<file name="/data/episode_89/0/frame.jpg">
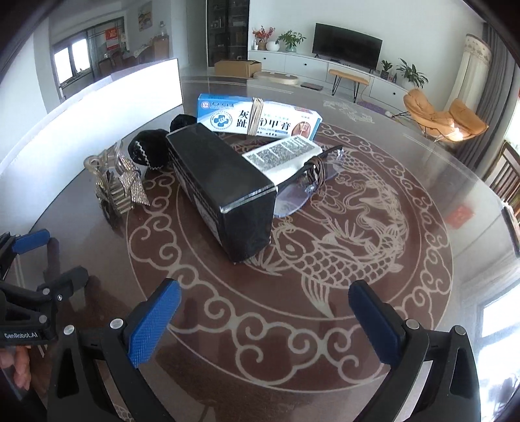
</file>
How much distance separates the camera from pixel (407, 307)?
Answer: 119 millimetres
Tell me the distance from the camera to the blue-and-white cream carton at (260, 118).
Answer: 202 millimetres
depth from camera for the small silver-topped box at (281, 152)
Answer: 191 millimetres
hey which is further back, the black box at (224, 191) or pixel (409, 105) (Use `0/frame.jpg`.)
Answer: Pixel (409, 105)
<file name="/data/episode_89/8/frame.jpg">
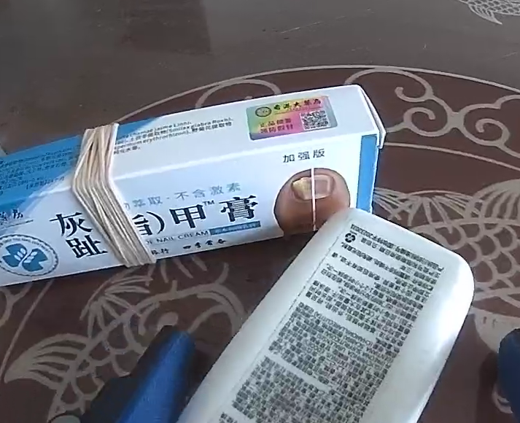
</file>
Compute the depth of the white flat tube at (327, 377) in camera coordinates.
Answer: 99 millimetres
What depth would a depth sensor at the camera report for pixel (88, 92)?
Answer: 214 millimetres
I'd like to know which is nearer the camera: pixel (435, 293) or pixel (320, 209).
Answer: Pixel (435, 293)
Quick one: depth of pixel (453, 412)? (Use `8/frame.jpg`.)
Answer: 102 millimetres
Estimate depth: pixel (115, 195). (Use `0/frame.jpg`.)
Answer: 148 millimetres
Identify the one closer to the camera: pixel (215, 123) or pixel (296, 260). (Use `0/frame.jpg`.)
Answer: Pixel (296, 260)
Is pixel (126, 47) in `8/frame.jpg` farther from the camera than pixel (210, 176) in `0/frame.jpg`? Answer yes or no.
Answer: Yes
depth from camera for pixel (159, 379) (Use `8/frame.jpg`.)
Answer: 98 millimetres
